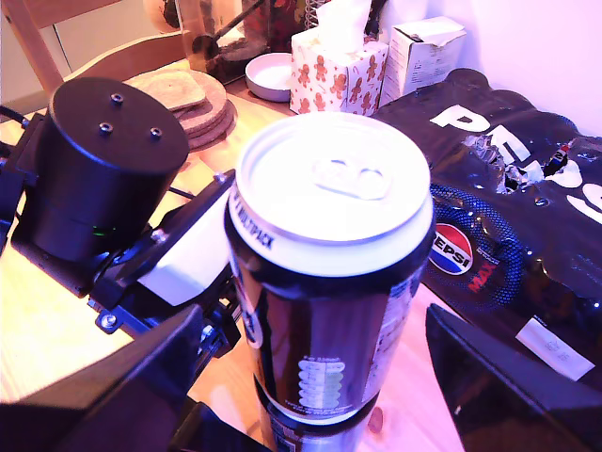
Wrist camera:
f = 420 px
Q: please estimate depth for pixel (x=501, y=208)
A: It's 42.4 centimetres away.
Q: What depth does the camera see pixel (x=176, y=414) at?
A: I'd say 11.3 centimetres.
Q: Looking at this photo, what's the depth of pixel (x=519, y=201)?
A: Around 43.3 centimetres.
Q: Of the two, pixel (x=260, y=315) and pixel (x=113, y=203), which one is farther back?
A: Pixel (x=113, y=203) is the more distant one.
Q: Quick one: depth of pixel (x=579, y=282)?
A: It's 37.1 centimetres away.
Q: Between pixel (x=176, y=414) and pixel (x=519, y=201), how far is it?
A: About 41.3 centimetres apart.
